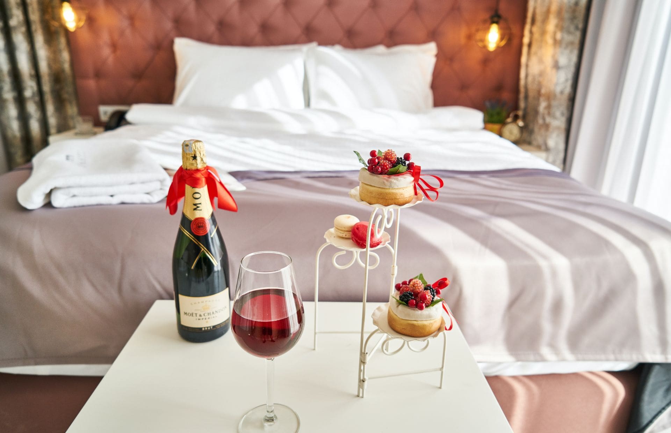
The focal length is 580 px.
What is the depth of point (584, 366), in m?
1.207
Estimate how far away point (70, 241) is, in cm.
117.2
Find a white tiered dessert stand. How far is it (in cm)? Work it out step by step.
Pixel: (382, 309)
Edges: (358, 188), (388, 375)
Span in the image = √((388 - 358)² + (375 - 188)²) = 189 px
Actual span ≈ 29.4 cm
Depth = focal length · actual span / span in the image = 580 · 29.4 / 189 = 90.2 cm
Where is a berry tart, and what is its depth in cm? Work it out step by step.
Pixel: (417, 307)
Edges: (399, 333), (441, 278)
Span in the image = √((441 - 399)² + (333 - 278)²) = 69 px
Actual span ≈ 10.1 cm
Depth = focal length · actual span / span in the image = 580 · 10.1 / 69 = 84.9 cm
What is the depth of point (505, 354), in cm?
117.0
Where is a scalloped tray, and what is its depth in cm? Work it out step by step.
Pixel: (392, 333)
Edges: (372, 317), (437, 336)
Span in the image = √((437 - 372)² + (336 - 317)²) = 68 px
Actual span ≈ 10.3 cm
Depth = focal length · actual span / span in the image = 580 · 10.3 / 68 = 87.9 cm
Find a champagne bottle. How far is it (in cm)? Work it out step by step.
Pixel: (199, 261)
Edges: (193, 140), (202, 341)
Span in the image = √((202 - 193)² + (341 - 140)²) = 201 px
Actual span ≈ 34.2 cm
Depth = focal length · actual span / span in the image = 580 · 34.2 / 201 = 98.7 cm
